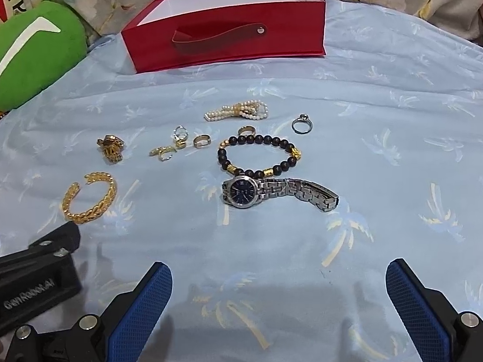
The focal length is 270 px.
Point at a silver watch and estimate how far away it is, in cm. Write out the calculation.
Pixel: (243, 191)
Endpoints: (222, 191), (338, 196)
Apparent size = sqrt((338 - 222)^2 + (196 - 191)^2) = 116 px
True size: about 8.6 cm
Distance = focal length * true size / apparent size = 270 * 8.6 / 116 = 20.0 cm
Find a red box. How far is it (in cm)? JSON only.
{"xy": [268, 14], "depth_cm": 32.8}
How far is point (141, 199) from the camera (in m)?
0.207
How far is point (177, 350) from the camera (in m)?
0.130
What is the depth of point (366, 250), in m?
0.175
